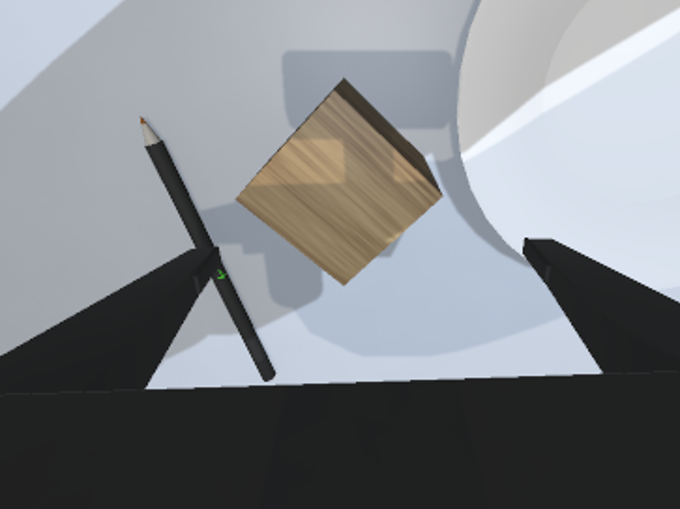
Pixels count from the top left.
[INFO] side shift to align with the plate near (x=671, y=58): Right: 118 mm
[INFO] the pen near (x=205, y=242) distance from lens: 179 mm
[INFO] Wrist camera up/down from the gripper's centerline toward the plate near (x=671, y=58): Up
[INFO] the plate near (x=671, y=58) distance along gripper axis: 62 mm
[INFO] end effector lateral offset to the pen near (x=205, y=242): Left: 74 mm
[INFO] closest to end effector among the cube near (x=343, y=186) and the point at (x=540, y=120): The cube near (x=343, y=186)
